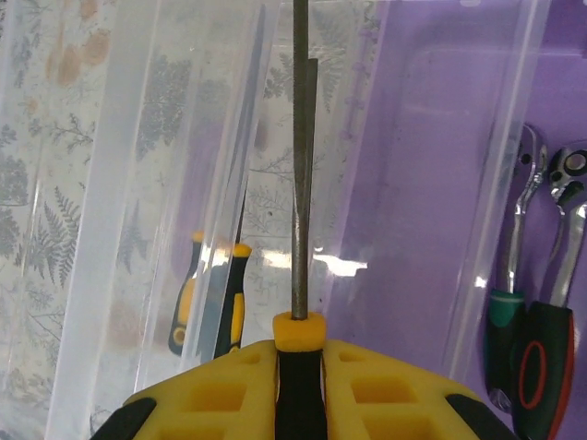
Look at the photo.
Please identify which of the surface at (145, 177) and the black-orange screwdriver at (299, 183) is nearest the camera. Tell me briefly.

The black-orange screwdriver at (299, 183).

hey which is further back, the surface at (406, 398) or the surface at (137, 291)
Answer in a sentence.

The surface at (137, 291) is further.

Need depth of the surface at (389, 337) from the camera. Use centimeters. No need to be exact. Tell me briefly.

Somewhere near 22 cm.

Distance of the surface at (564, 227) from camera < 8 cm? Yes or no?

no

Along the viewing direction, how far away is the surface at (438, 143) (centimeters)? No need to be exact. Tell me briefly.

Looks like 21 cm.

